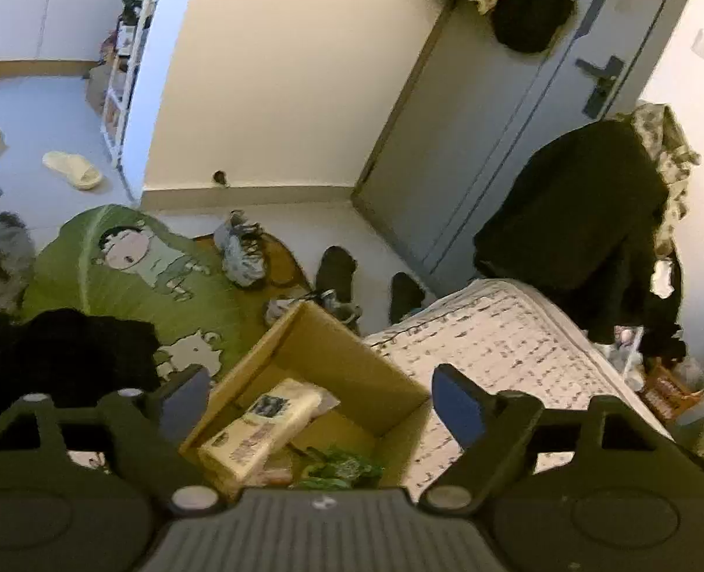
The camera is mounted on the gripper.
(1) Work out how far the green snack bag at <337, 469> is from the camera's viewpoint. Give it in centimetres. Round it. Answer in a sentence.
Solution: In camera coordinates, the green snack bag at <337, 469> has a depth of 33 cm.
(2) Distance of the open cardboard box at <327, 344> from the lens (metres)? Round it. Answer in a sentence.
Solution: From the viewpoint of this photo, the open cardboard box at <327, 344> is 0.39 m away.
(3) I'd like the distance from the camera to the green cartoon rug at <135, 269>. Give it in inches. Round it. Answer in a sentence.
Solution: The green cartoon rug at <135, 269> has a depth from the camera of 40 in.
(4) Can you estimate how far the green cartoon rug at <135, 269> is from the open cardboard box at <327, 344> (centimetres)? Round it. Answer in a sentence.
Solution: The distance from the open cardboard box at <327, 344> to the green cartoon rug at <135, 269> is 83 cm.
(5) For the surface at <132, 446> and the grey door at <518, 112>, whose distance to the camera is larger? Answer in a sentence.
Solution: Between the grey door at <518, 112> and the surface at <132, 446>, the one that lies farther from the camera is the grey door at <518, 112>.
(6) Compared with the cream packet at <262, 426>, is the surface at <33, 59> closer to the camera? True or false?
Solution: false
